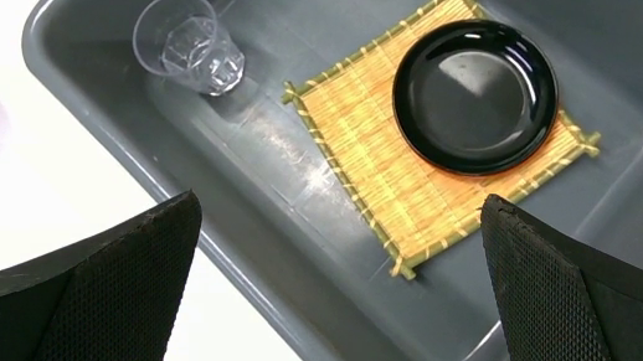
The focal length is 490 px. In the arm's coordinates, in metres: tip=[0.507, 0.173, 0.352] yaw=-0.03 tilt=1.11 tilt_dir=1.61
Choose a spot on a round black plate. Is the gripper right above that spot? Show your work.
Round black plate: pixel (476, 87)
Going straight down, the gripper lands at: (397, 240)
Offset right in the picture ~ 0.078 m
Offset up in the picture ~ 0.144 m
Picture right, in the arm's axes = (cos(yaw), sin(yaw)) = (cos(-0.03), sin(-0.03)) = (1.000, -0.030)
Picture up, in the arm's axes = (-sin(yaw), cos(yaw)) = (0.030, 1.000)
Move = offset right * picture right + offset up * picture up = 0.078 * (1.000, -0.030) + 0.144 * (0.030, 1.000) = (0.082, 0.142) m
Goal = tip + move = (0.507, 0.173) + (0.082, 0.142) = (0.589, 0.315) m
Distance to move = sqrt(0.082**2 + 0.142**2) = 0.164 m
Lined up (within 0.02 m)? 0.164 >= 0.02, so no
